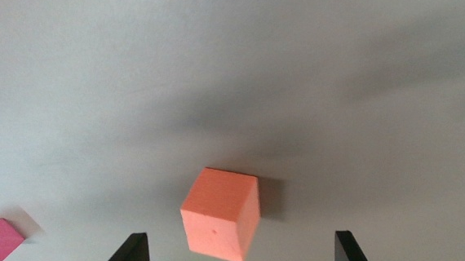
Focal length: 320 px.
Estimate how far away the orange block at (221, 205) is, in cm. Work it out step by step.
Real size ≈ 8.5 cm
Edges: (209, 255), (230, 172)
Apparent size = sqrt((230 - 209)^2 + (255 - 172)^2) = 86 px
Depth = focal length * real size / apparent size = 320 * 8.5 / 86 = 31.6 cm
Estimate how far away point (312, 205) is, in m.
0.330
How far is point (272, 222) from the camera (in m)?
0.363
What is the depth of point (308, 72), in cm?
25.2
